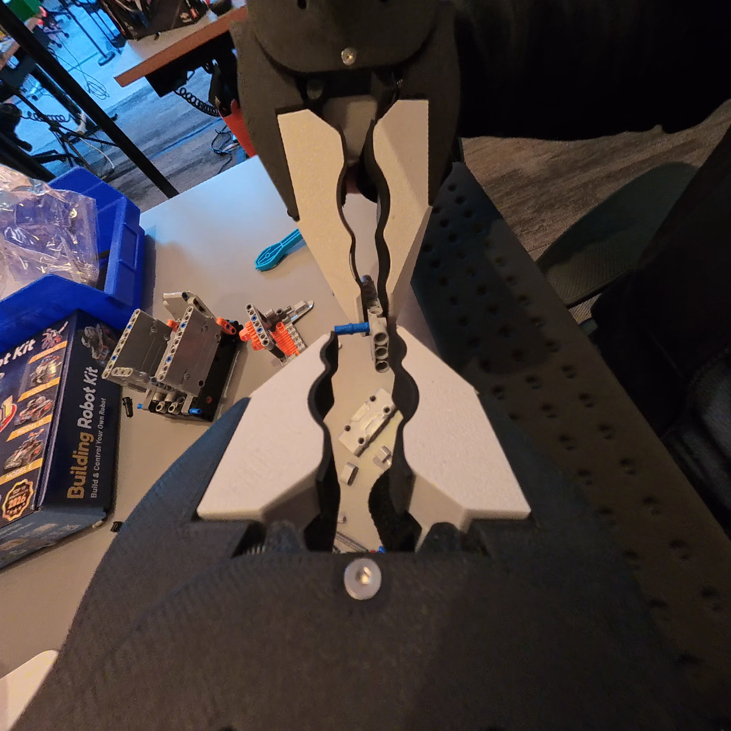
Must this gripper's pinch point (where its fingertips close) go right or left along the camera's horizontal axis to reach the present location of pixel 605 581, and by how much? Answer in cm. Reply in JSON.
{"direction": "right", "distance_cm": 4.1}

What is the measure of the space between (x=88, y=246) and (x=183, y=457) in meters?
0.503

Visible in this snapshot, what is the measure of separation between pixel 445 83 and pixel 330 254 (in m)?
0.083

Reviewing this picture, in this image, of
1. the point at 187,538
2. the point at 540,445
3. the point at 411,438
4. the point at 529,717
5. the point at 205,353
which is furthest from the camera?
the point at 205,353

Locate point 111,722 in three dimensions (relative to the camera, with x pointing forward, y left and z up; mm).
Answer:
(36, 30, -42)

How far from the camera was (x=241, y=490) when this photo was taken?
66mm

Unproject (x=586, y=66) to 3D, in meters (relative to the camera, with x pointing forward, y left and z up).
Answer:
(0.209, -0.151, 0.204)

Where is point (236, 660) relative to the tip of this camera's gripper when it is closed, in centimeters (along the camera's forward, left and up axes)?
(-11.1, 1.7, -5.5)

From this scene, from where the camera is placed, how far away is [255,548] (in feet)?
0.206

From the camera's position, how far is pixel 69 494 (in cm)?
26.6

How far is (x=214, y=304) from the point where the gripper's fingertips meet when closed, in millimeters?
294

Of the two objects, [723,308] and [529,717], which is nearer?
[529,717]

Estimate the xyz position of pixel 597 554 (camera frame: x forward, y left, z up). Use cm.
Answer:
(5.6, -4.2, -3.4)

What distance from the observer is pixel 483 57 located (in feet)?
0.649

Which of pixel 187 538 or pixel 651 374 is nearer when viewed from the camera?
pixel 187 538

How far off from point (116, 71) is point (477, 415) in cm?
176.1

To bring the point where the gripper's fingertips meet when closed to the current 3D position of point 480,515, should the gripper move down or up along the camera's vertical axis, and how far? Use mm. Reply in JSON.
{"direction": "down", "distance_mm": 46}

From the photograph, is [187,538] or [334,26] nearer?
[187,538]

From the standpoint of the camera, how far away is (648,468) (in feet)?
0.580

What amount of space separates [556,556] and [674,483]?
0.182 metres

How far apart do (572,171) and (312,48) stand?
58.13 inches

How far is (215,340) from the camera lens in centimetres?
29.5

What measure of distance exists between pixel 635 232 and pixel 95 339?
626mm

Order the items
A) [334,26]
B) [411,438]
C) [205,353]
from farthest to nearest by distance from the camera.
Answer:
[205,353]
[334,26]
[411,438]

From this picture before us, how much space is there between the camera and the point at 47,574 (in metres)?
0.289

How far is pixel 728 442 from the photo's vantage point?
177mm

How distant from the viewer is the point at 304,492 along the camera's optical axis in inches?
2.65
